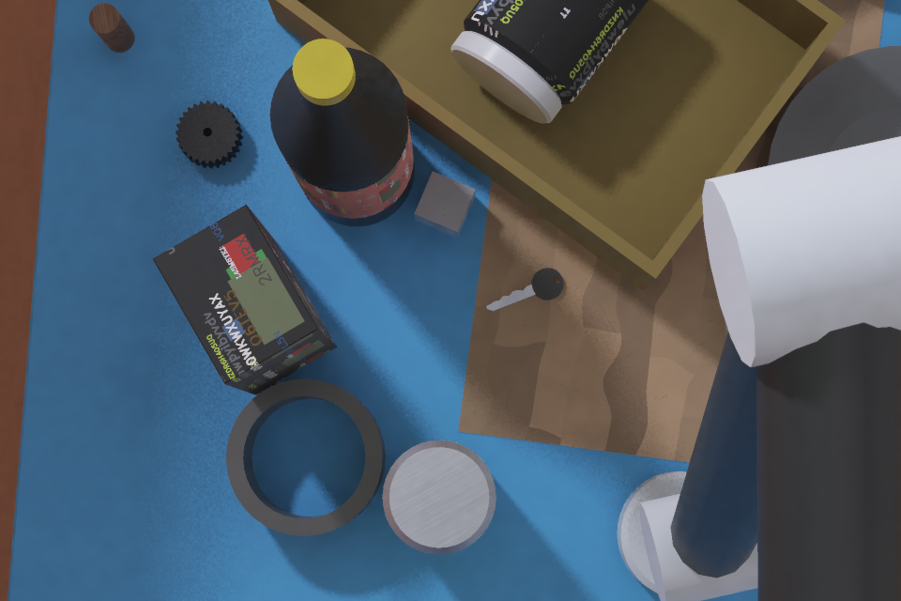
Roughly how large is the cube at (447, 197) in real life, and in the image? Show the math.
Physical size ≈ 3.3 cm
Endpoints: (435, 227), (455, 180)
Size in pixels = √((455 - 435)² + (227 - 180)²) = 51 px
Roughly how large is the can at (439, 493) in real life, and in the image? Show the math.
Physical size ≈ 6.5 cm
Endpoints: (439, 440), (439, 554)
Size in pixels = 554 - 440 = 114 px
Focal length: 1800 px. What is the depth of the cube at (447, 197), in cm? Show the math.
Depth = focal length × physical size / size in pixels = 1800 × 3.3 / 51 = 116.5 cm
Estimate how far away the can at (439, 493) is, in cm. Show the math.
Depth = focal length × physical size / size in pixels = 1800 × 6.5 / 114 = 102.6 cm
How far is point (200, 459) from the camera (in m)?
1.167
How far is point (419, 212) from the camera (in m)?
1.151
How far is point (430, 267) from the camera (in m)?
1.178
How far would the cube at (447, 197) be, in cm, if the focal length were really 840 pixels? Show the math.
Depth = focal length × physical size / size in pixels = 840 × 3.3 / 51 = 54.4 cm
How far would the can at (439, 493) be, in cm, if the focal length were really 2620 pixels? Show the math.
Depth = focal length × physical size / size in pixels = 2620 × 6.5 / 114 = 149.4 cm
